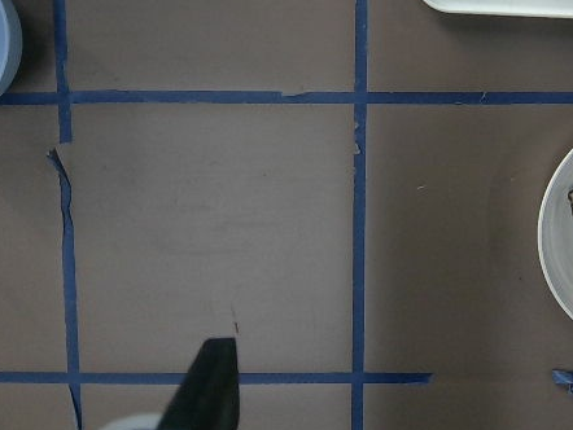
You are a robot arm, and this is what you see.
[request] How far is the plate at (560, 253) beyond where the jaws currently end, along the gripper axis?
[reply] The plate at (560, 253) is 32.7 centimetres ahead.
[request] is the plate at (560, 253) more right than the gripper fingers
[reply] Yep
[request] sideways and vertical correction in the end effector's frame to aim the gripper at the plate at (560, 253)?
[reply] The gripper should go 14.2 centimetres to the right and 7.5 centimetres down.
